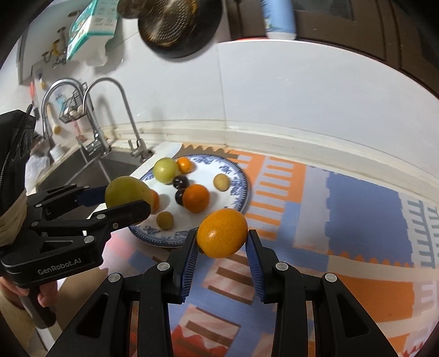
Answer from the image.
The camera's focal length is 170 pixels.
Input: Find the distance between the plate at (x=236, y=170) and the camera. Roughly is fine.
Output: approx. 0.30 m
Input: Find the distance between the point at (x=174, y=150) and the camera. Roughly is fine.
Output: approx. 0.42 m
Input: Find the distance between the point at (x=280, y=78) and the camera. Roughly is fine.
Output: approx. 0.26 m
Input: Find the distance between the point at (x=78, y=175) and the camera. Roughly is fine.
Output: approx. 0.47 m
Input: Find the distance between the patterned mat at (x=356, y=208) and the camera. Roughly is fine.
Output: approx. 0.22 m
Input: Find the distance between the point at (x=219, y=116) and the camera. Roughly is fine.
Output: approx. 0.37 m
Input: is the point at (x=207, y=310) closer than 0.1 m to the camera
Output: no
